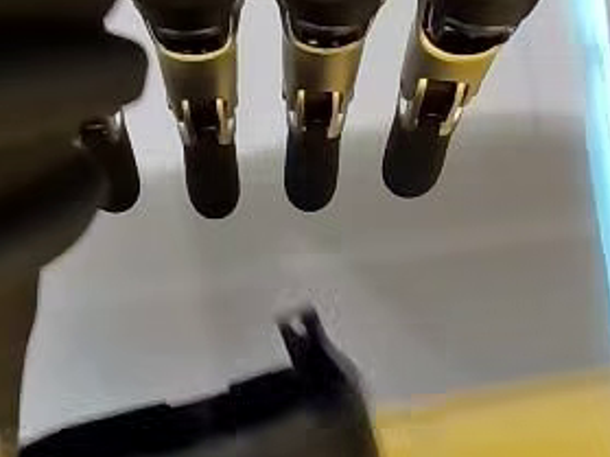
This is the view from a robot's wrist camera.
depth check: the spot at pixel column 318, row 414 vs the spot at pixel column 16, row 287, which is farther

the spot at pixel column 318, row 414

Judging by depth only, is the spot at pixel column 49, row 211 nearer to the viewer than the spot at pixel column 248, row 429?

yep

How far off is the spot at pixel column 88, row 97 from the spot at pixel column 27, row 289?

roughly 1.9 cm

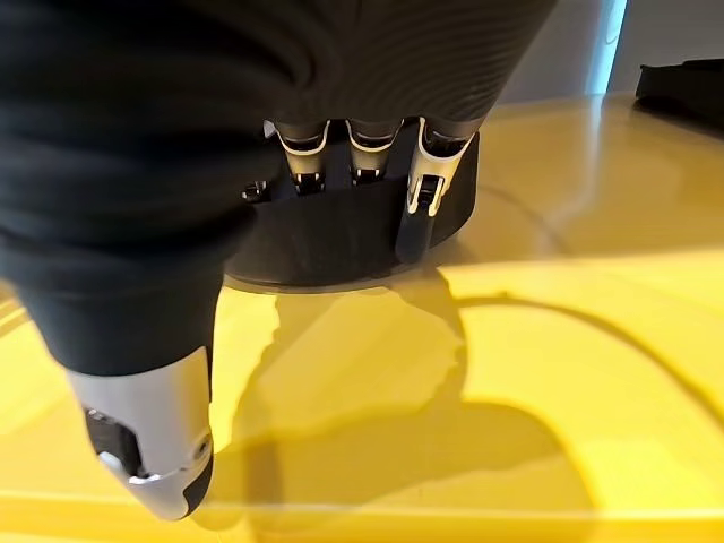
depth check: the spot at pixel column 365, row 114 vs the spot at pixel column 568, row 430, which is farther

the spot at pixel column 568, row 430

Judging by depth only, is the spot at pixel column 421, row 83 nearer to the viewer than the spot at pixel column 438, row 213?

yep

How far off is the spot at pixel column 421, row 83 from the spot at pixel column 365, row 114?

roughly 1.2 cm

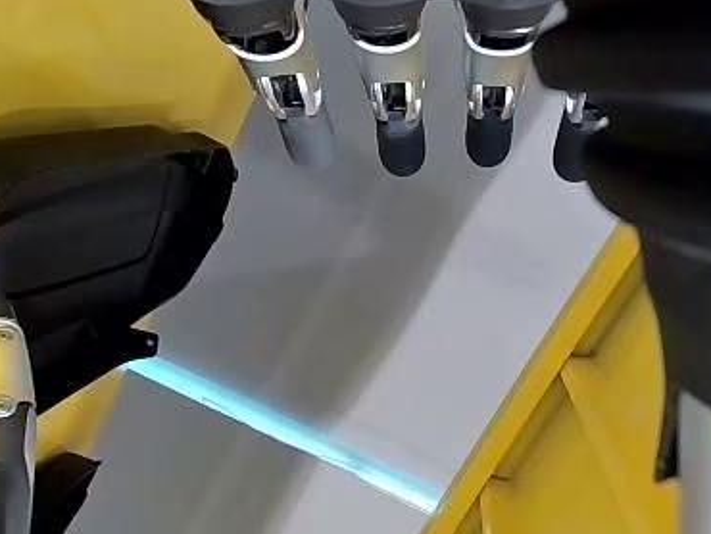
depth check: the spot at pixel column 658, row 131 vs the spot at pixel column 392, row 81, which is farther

the spot at pixel column 392, row 81

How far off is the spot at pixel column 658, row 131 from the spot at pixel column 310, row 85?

roughly 12.7 cm

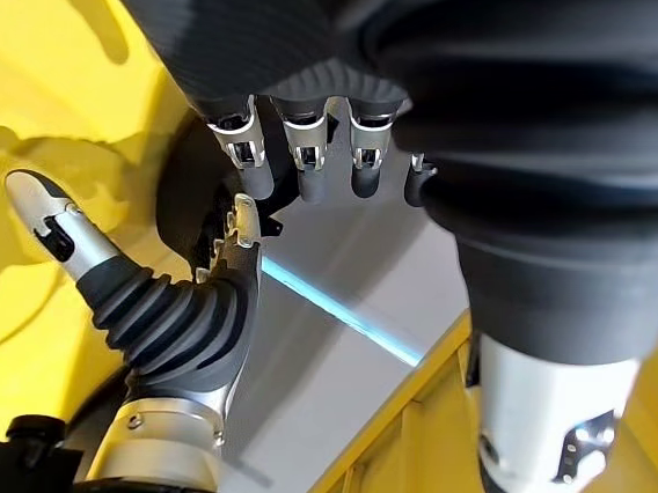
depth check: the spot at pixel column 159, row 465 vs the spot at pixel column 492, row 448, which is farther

the spot at pixel column 159, row 465

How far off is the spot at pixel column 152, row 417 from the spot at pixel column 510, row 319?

roughly 13.1 cm

